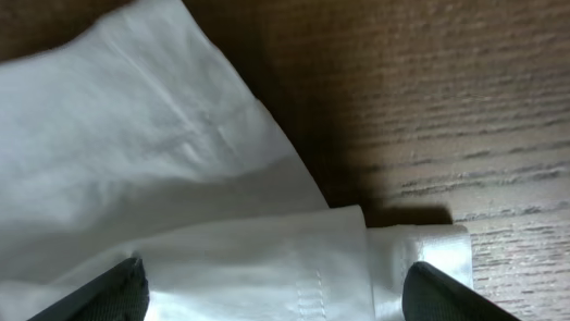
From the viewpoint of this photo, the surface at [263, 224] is 99 millimetres away.
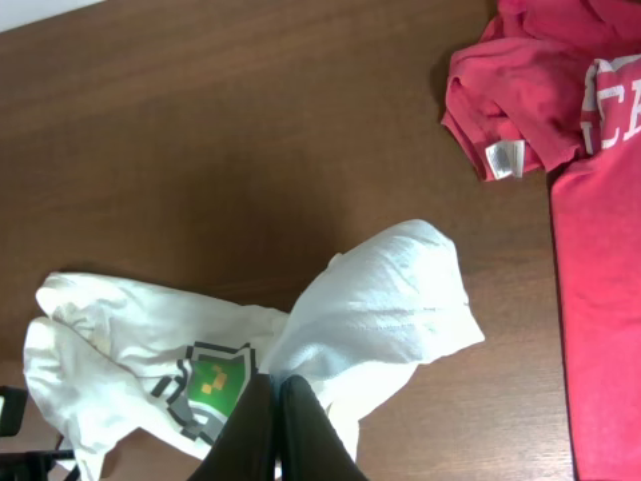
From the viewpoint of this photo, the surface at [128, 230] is 480 millimetres away.
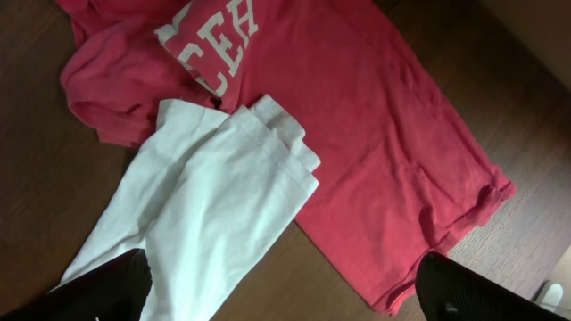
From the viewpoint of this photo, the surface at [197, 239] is 299 millimetres away.
